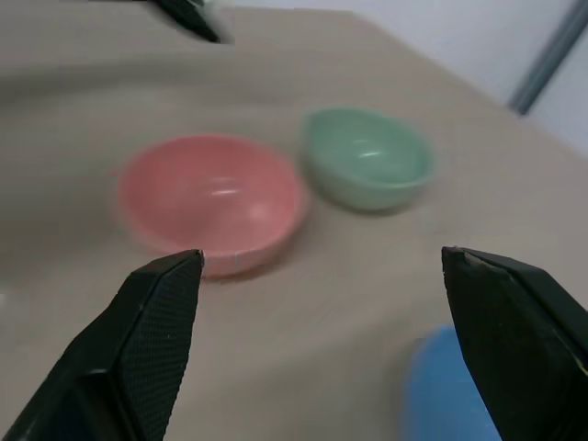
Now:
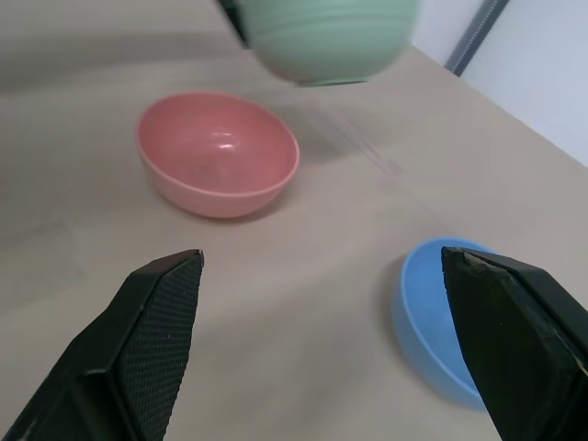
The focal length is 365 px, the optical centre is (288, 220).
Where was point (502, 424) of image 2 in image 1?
on the gripper
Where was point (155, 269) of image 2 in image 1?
on the gripper
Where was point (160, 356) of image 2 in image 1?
on the gripper
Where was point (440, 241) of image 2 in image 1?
hidden
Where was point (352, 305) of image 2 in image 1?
[357, 397]
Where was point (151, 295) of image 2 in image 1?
on the gripper
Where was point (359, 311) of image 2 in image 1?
[366, 406]
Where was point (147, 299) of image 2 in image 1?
on the gripper
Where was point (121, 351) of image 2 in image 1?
on the gripper
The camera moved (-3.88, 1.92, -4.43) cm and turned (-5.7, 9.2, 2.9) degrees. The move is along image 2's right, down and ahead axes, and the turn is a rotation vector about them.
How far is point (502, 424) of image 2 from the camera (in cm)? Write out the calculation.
In image 1: it moves with the camera, so can't triangulate
Depth ~ 7.1 cm
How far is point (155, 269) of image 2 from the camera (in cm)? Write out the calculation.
In image 1: it moves with the camera, so can't triangulate
Depth ~ 7.8 cm
